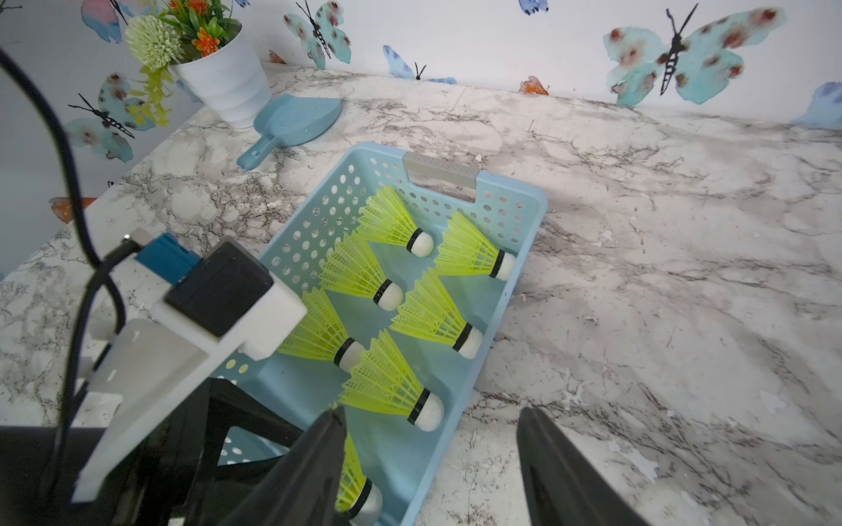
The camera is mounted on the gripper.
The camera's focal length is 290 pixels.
(1) Along the tool's pointing axis, how far past the tip is the shuttlecock at (384, 389)? Tell me briefly.
Solution: About 4.5 in along the axis.
(2) Side of the shuttlecock at (384, 389) with respect to the end effector: left or right? Tell me briefly.
Solution: Left, no doubt.
